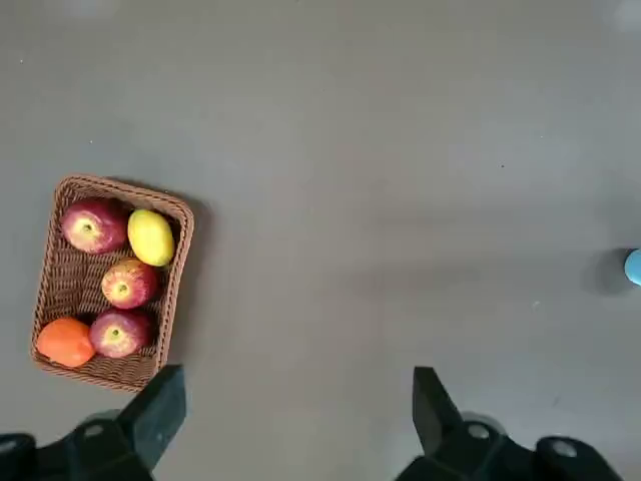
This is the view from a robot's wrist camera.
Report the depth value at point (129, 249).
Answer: 0.594 m
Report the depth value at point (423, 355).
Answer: 0.630 m
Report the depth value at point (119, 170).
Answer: 0.585 m
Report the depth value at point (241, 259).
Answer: 0.607 m
